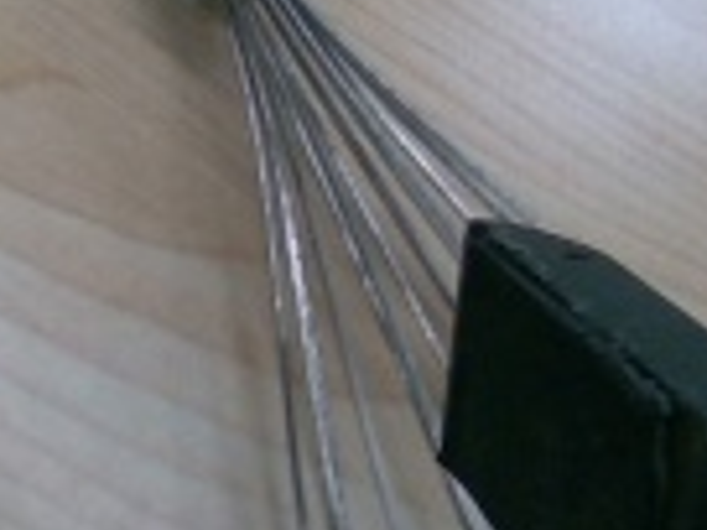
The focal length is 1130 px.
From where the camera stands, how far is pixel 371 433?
18.4 centimetres

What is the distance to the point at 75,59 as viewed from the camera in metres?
0.197

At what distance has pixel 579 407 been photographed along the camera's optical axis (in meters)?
0.092

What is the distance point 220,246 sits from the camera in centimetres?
19.0

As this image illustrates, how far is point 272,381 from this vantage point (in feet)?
0.599

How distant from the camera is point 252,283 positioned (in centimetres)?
18.9

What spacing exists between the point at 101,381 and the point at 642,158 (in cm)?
11.5

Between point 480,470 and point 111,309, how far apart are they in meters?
0.089

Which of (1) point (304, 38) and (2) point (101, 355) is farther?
(1) point (304, 38)

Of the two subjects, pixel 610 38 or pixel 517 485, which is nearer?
pixel 517 485

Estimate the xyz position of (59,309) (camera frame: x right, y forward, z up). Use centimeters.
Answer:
(-4.7, 17.5, -0.7)

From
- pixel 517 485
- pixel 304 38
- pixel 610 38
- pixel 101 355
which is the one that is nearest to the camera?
pixel 517 485

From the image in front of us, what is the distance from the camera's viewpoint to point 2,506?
15.8 centimetres

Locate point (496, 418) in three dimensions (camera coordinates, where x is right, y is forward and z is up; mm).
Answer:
(12, 103, -13)

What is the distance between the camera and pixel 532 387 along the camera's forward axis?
98mm

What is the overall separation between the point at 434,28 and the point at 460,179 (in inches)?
1.41

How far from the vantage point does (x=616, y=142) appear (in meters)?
0.229

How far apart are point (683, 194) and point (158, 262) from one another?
0.102 metres

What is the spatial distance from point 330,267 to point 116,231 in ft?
0.121

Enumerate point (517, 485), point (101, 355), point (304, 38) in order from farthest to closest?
point (304, 38)
point (101, 355)
point (517, 485)

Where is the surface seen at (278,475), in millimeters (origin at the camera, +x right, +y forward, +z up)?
(-12, 175, -32)

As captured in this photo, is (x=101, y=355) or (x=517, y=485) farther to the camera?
(x=101, y=355)

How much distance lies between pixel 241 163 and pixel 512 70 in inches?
2.40
